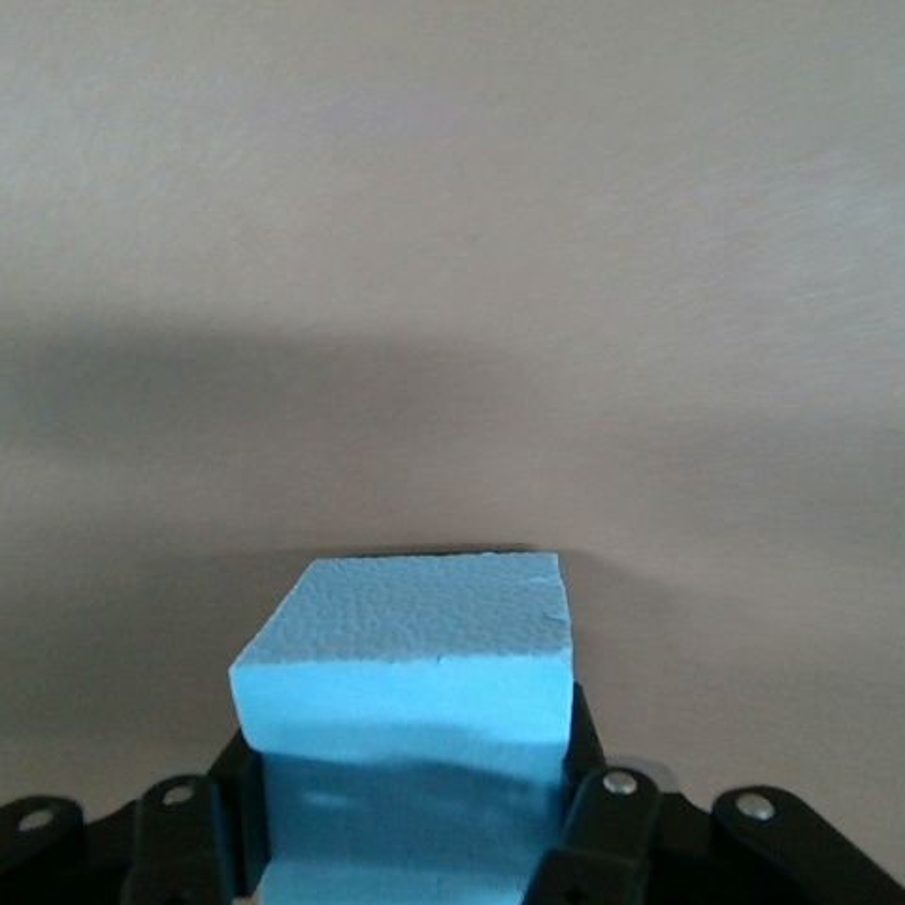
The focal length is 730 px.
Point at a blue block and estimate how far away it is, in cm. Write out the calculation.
Location: (402, 689)
Edges: (242, 729), (568, 729)
Size in the image = 568 - 242 = 326 px
True size: about 5.7 cm
Depth = focal length * true size / size in the image = 730 * 5.7 / 326 = 12.8 cm
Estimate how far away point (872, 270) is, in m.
0.17
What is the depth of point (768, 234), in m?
0.17
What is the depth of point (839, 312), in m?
0.17
